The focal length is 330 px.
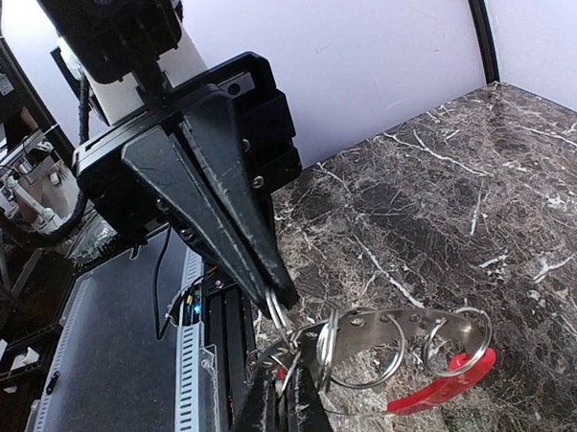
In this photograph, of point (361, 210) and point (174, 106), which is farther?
point (361, 210)

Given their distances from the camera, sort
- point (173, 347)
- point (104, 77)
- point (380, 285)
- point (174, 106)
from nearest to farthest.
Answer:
1. point (104, 77)
2. point (174, 106)
3. point (380, 285)
4. point (173, 347)

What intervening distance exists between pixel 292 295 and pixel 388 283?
1.082 feet

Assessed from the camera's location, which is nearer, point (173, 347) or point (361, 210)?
point (173, 347)

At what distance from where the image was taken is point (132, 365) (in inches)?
17.71

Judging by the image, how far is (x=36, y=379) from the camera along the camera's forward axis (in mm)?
506

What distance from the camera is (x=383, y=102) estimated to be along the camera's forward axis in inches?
27.76

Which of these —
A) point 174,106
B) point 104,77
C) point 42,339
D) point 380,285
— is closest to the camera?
point 104,77

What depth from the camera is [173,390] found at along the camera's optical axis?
0.388m

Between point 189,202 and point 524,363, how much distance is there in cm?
33.3

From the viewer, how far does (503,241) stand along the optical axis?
357mm

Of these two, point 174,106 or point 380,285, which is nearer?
point 174,106

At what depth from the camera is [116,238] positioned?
0.791 m

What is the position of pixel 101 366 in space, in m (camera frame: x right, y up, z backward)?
(-0.328, -0.266, -0.473)

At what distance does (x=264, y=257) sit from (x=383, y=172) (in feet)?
1.694

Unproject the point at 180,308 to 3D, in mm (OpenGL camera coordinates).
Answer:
(-180, -156, -516)

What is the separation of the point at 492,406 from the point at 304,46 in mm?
666

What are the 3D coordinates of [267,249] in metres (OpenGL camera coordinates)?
(-0.006, -0.010, -0.097)

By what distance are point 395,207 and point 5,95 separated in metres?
0.934

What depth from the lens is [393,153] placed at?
606mm

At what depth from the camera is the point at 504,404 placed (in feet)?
0.736

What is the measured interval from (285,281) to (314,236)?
431mm

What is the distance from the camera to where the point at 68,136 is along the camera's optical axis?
600mm
